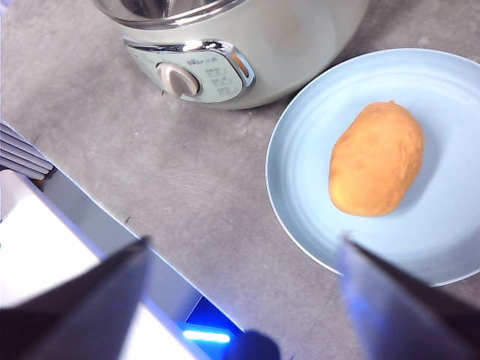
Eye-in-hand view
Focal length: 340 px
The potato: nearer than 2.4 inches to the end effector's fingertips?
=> no
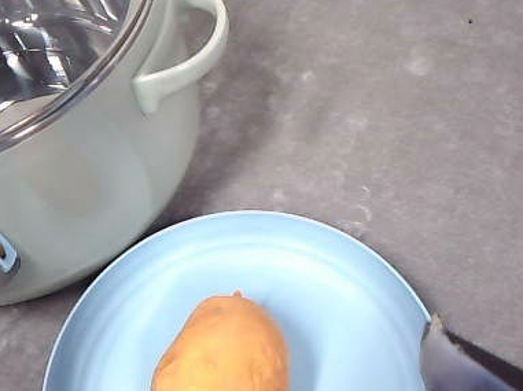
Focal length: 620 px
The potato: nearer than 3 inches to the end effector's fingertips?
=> no
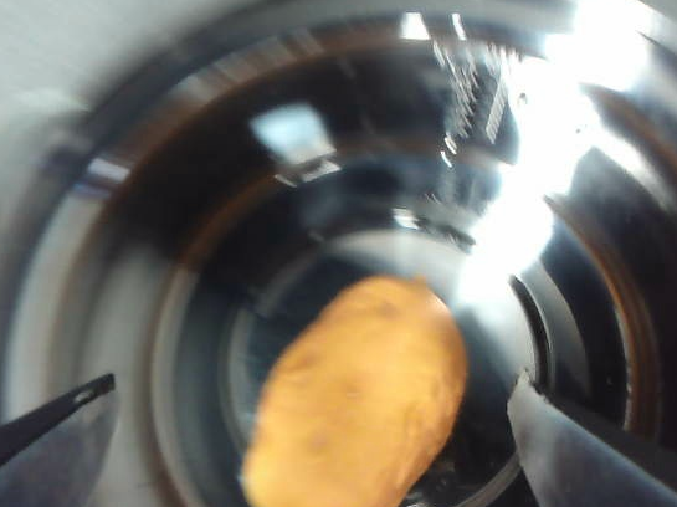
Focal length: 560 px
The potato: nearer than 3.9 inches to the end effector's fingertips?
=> yes
